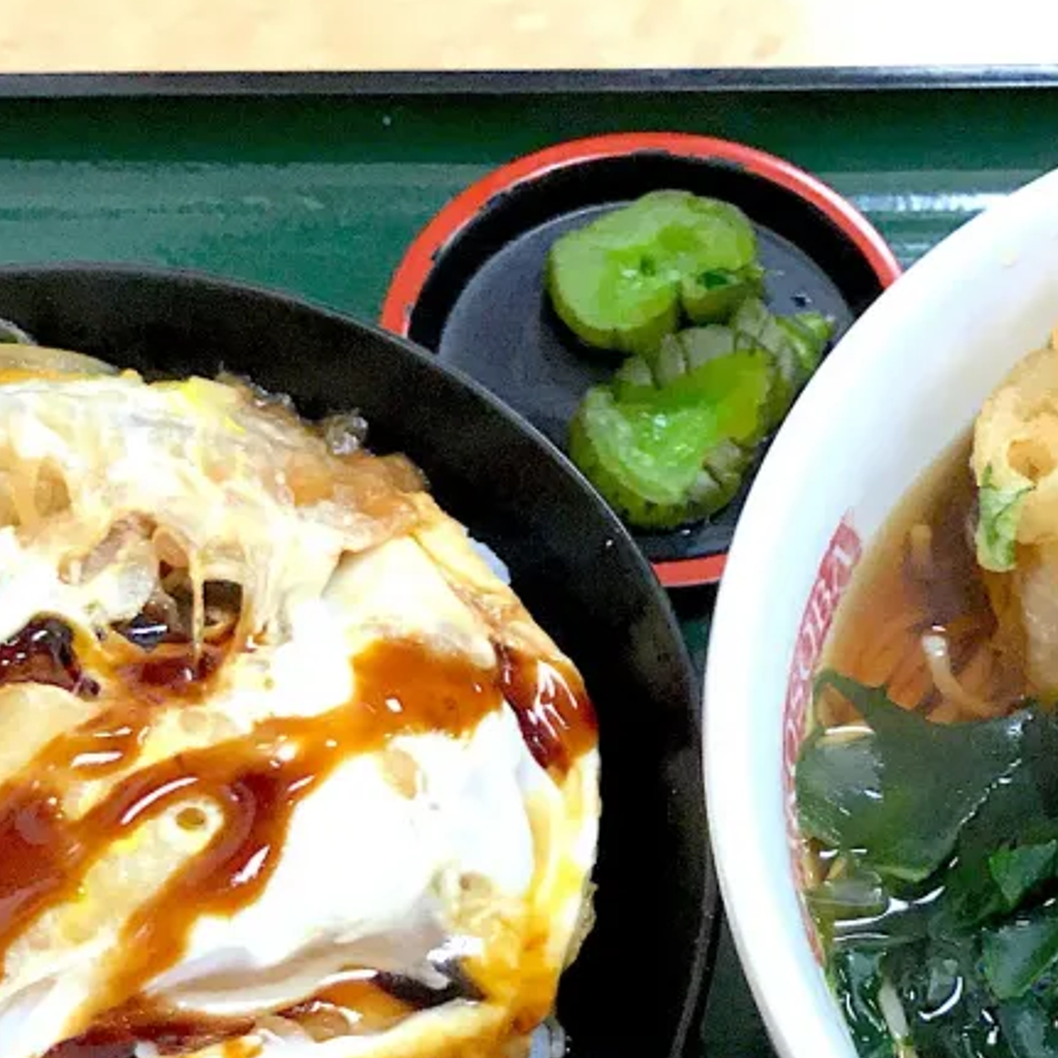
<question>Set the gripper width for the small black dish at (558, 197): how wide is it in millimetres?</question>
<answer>Roughly 84 mm.</answer>
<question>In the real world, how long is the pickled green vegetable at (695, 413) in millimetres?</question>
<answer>Roughly 44 mm.</answer>
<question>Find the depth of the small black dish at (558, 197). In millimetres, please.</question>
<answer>Roughly 417 mm.</answer>
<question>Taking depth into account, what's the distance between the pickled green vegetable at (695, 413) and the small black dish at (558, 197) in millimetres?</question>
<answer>Roughly 54 mm.</answer>
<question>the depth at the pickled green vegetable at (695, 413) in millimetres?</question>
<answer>Roughly 389 mm.</answer>
